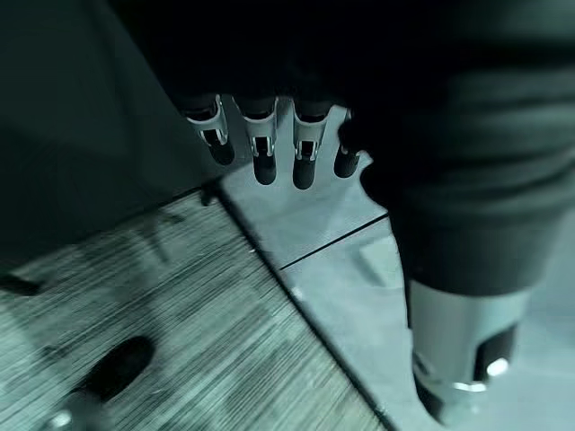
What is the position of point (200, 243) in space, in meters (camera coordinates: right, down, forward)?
(-0.240, 0.030, 0.719)

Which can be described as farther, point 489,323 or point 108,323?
point 108,323

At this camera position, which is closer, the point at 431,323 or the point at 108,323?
the point at 431,323

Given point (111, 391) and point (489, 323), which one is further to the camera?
point (111, 391)

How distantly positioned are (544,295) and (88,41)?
1.556 ft

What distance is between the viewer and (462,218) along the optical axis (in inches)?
2.62

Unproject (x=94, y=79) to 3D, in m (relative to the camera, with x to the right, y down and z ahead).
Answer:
(-0.129, -0.099, 0.181)

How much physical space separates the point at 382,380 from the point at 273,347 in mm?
267

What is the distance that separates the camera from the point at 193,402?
1.946 ft

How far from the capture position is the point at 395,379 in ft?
1.985

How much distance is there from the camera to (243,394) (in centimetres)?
64.1

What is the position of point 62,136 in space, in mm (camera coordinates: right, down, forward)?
(-169, -70, 204)

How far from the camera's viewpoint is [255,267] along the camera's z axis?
2.495 ft

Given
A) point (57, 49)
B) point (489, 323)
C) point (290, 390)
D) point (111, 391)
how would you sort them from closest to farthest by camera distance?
1. point (489, 323)
2. point (57, 49)
3. point (111, 391)
4. point (290, 390)

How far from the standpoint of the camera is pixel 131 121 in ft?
0.758

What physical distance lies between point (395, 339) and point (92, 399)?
575 mm

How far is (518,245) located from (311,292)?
2.074ft

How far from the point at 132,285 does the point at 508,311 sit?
68.7 centimetres

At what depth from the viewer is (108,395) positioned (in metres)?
0.532

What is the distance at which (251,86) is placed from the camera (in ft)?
0.262

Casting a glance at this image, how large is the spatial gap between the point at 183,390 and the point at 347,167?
62.6 centimetres

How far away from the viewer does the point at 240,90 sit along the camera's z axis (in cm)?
8.3

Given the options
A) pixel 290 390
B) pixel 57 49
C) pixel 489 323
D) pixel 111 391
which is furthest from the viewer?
pixel 290 390
